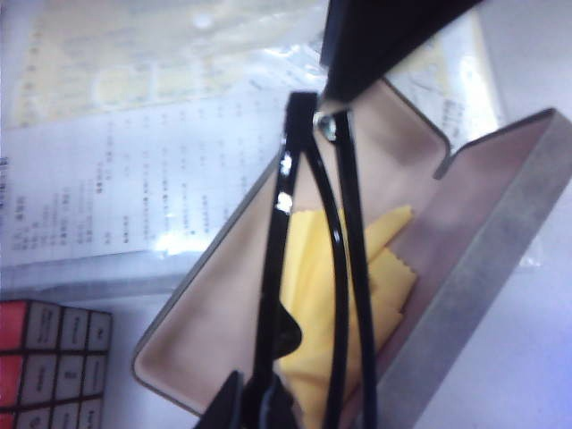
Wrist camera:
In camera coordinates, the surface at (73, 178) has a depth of 221 millimeters.
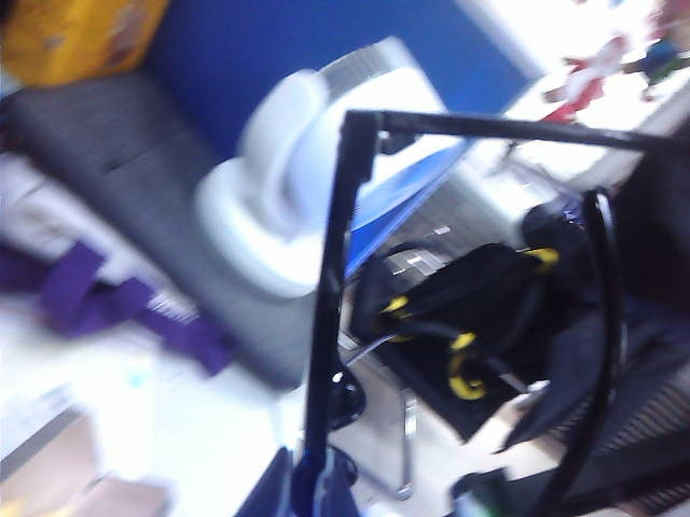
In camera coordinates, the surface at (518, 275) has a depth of 1463 millimeters.
